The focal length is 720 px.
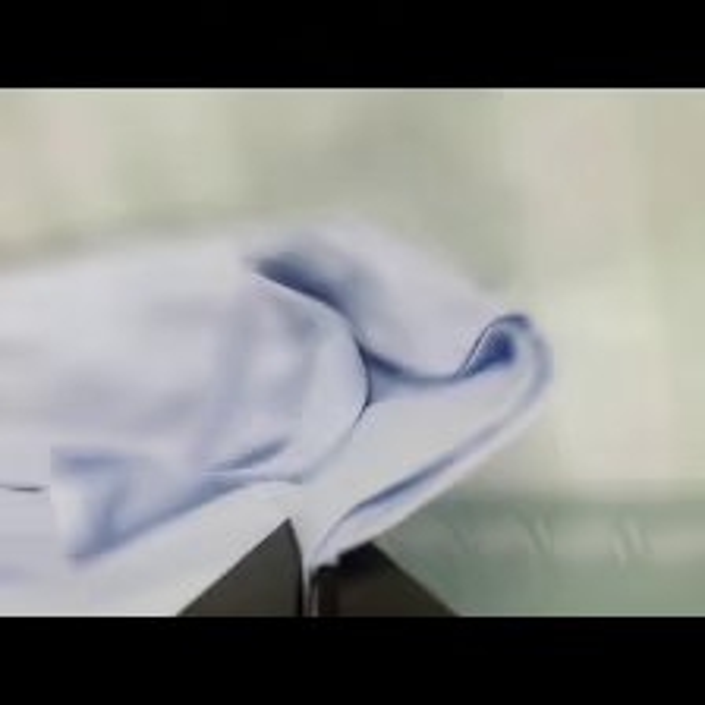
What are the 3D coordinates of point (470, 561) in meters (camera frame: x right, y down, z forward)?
(0.072, 0.074, 0.315)

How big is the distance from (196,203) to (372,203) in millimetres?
79

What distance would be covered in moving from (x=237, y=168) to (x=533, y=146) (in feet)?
0.388

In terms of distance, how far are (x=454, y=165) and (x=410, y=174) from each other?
0.056 ft

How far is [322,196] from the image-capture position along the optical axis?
0.285 metres

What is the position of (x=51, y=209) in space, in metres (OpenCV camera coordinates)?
(-0.118, -0.085, 0.335)

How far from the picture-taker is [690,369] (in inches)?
9.71

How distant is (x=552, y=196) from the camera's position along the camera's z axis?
248mm

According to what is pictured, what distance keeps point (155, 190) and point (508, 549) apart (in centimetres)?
21.6

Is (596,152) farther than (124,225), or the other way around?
(124,225)

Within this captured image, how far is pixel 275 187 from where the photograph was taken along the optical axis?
0.292 m

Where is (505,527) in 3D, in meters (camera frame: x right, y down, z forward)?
(0.083, 0.057, 0.302)

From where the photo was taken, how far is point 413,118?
26.1cm

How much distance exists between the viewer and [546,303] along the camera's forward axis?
26.5 centimetres

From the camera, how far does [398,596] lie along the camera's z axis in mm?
139

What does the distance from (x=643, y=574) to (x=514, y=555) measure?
4.9 cm

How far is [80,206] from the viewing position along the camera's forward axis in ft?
1.081

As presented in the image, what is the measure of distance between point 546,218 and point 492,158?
0.028 m

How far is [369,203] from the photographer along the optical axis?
0.278 meters
